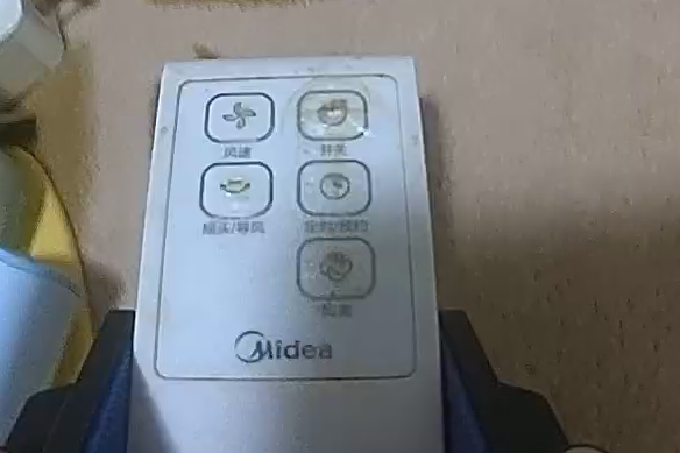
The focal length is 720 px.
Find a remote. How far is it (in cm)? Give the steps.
Pixel: (288, 304)
Edges: (135, 360), (439, 360)
Size in pixels = 439 - 135 = 304 px
Actual size ≈ 4.7 cm
Distance = focal length * actual size / size in pixels = 720 * 4.7 / 304 = 11.1 cm
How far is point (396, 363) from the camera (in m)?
0.103
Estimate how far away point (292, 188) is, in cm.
11.9
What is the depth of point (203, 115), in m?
0.128
